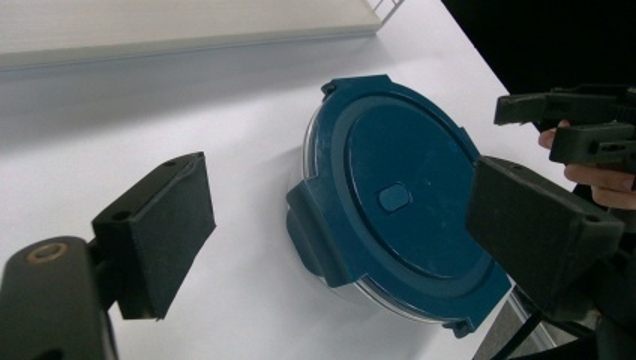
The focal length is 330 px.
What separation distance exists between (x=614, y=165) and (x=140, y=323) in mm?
333

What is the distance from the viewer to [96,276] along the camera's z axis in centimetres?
6.3

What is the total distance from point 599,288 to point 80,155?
211 millimetres

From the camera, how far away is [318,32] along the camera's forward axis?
0.299m

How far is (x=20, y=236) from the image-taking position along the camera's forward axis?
0.466 ft

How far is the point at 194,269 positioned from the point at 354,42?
275 mm

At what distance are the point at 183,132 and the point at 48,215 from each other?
3.19 inches

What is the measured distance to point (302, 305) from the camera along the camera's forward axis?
0.194 metres

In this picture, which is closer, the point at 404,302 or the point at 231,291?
the point at 404,302

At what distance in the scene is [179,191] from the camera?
8.4 cm

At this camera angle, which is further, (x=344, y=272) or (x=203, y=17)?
(x=203, y=17)

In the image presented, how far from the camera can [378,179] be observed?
170mm

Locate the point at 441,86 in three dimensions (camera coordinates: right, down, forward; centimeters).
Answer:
(15.1, -11.5, 39.7)

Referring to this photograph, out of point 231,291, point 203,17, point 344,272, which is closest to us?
point 344,272

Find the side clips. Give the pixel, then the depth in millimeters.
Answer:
[318,228], 147 millimeters

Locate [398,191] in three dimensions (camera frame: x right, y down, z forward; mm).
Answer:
(42, 6, 173)

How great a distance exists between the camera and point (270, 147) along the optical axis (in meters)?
0.231

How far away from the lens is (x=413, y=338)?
0.224 m
